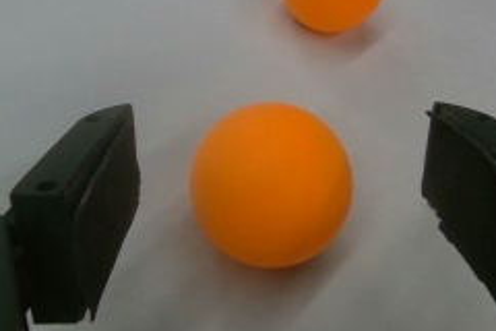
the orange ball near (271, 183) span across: 3.6 cm.
